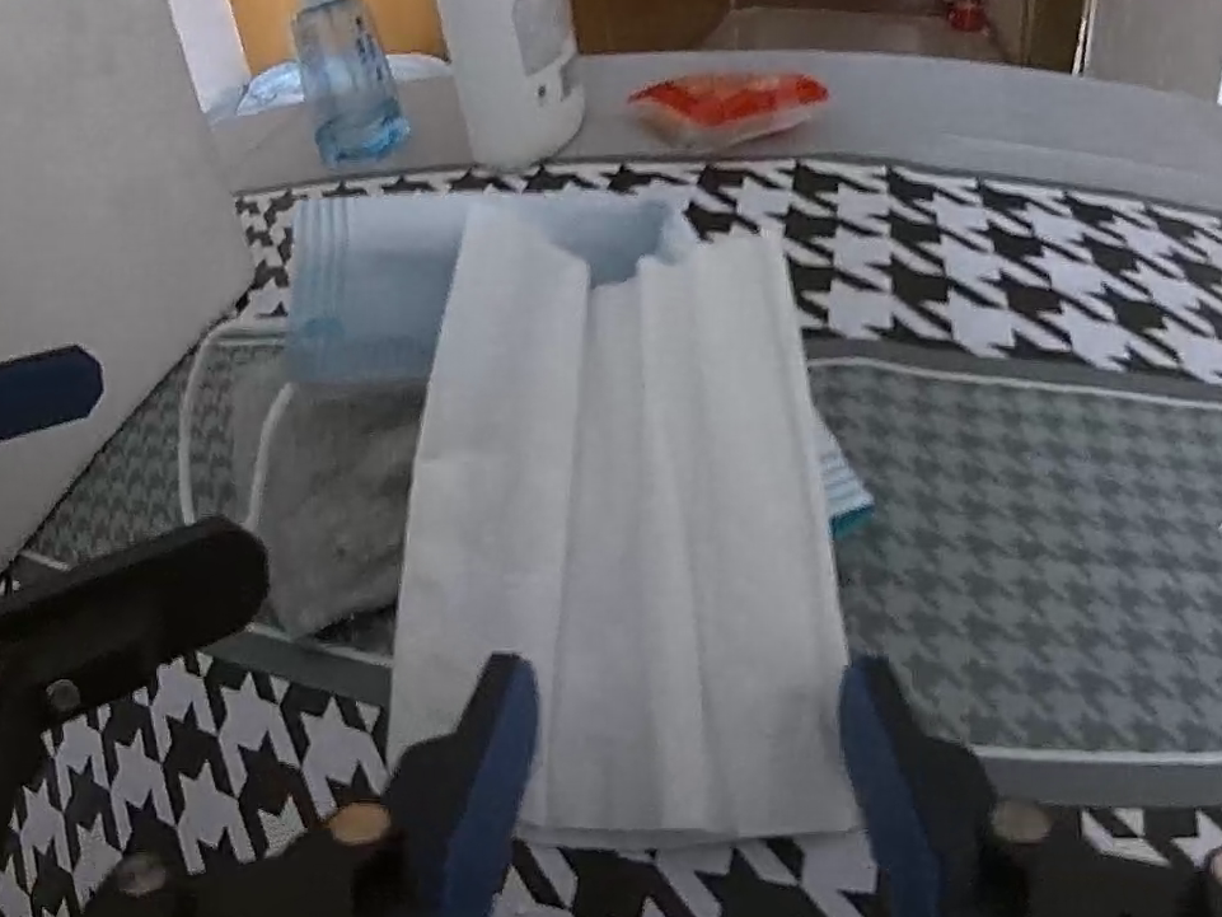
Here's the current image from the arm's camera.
What gripper opening do I need for the white tissue @ (618, 505) (cm)? -> 7.5 centimeters
Depth to the white tissue @ (618, 505), please. In cm, please. -> 14.2 centimeters
